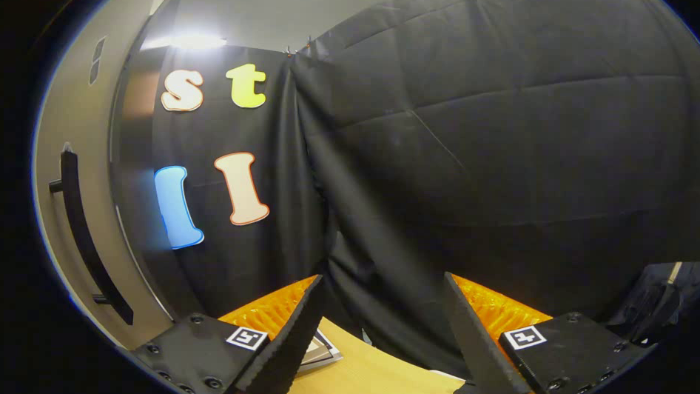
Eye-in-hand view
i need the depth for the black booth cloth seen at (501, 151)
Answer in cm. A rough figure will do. 45 cm.
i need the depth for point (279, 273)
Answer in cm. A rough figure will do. 90 cm.
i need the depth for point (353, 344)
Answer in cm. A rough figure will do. 59 cm.
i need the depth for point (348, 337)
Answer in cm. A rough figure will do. 64 cm.
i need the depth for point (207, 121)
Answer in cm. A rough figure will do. 76 cm.
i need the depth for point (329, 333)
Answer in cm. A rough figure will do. 65 cm.
